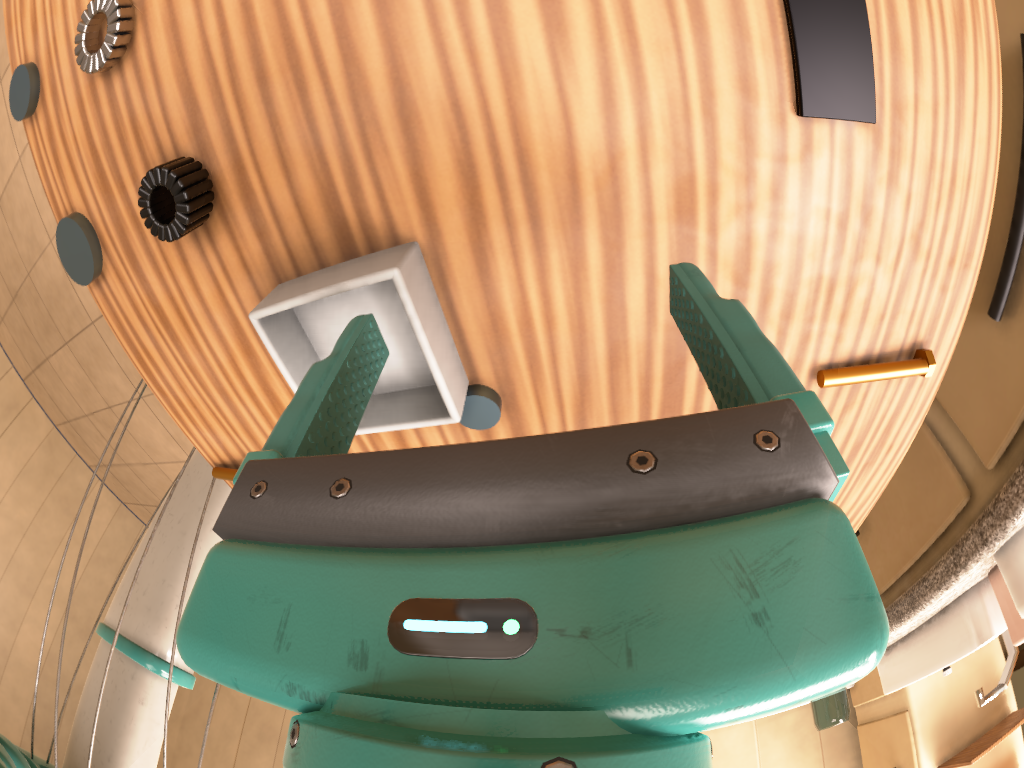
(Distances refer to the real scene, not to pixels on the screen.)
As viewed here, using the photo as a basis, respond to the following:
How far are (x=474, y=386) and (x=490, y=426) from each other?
0.090 feet

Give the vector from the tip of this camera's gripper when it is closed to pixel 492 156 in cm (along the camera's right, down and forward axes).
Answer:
(-1.1, -7.1, 1.2)

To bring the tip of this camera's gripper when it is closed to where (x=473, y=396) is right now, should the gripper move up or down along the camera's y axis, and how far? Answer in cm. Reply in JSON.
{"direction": "down", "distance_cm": 3.5}

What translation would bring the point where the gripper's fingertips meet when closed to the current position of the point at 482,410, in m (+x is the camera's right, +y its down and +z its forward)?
(-0.020, 0.043, 0.092)

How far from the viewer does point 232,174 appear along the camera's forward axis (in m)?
0.163

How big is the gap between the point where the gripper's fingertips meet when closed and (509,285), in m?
0.056

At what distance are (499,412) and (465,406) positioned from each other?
0.020 m

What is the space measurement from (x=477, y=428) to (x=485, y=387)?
0.028 metres

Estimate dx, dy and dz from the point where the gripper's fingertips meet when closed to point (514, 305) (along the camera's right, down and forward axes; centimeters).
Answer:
(-0.2, -1.2, 5.9)

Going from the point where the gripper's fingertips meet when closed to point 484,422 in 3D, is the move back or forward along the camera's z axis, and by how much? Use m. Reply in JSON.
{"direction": "forward", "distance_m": 0.099}

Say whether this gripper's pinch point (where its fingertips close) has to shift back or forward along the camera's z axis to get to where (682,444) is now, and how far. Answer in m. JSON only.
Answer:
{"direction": "back", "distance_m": 0.090}

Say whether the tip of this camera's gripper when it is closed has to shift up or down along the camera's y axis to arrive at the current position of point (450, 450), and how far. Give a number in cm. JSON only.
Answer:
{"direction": "down", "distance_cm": 3.9}

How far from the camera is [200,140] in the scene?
0.149 meters

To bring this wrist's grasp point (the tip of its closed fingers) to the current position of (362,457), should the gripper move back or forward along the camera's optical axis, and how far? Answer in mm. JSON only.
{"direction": "back", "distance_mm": 78}

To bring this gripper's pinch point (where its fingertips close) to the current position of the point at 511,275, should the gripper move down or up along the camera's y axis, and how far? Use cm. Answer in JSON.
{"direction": "up", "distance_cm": 2.6}

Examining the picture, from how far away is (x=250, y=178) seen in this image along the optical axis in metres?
0.165

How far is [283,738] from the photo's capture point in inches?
56.54

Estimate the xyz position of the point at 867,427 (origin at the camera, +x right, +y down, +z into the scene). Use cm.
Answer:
(29.0, 3.6, 25.1)

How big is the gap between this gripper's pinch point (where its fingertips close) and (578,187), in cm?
6.8

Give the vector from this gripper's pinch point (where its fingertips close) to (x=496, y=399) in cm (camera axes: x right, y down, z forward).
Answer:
(-1.2, 3.7, 9.2)
